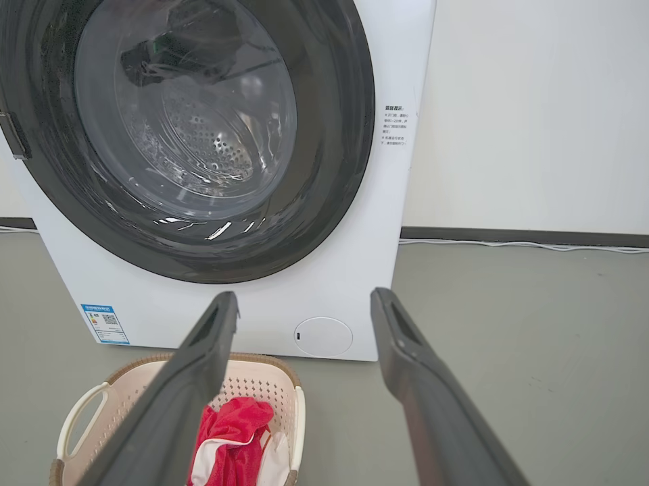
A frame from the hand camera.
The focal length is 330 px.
- At what distance from the camera does pixel [592, 188] appear? Answer in a sentence.
- The z-distance from the camera to pixel [592, 188] is 1.047 m.
- At what distance from the camera does pixel [490, 255] appear? Answer in a sentence.
- The z-distance from the camera to pixel [490, 255] is 1.033 m.
- At what distance from the camera does pixel [480, 235] appear? Answer in a sentence.
- The z-distance from the camera to pixel [480, 235] is 1.133 m.
